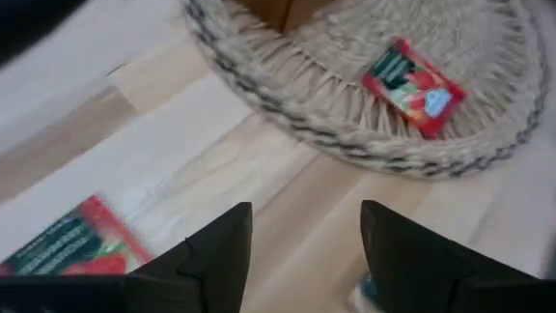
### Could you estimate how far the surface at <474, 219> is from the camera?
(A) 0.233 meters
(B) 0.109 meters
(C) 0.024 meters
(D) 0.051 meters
A

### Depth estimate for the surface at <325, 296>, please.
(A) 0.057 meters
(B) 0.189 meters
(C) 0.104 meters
B

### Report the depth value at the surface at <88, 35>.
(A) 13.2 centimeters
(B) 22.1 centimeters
B

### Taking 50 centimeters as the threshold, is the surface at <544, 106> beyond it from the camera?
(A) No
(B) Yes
A

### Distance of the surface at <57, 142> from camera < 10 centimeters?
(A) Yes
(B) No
B

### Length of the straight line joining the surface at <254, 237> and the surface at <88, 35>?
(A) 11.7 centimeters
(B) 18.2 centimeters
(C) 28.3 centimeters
B

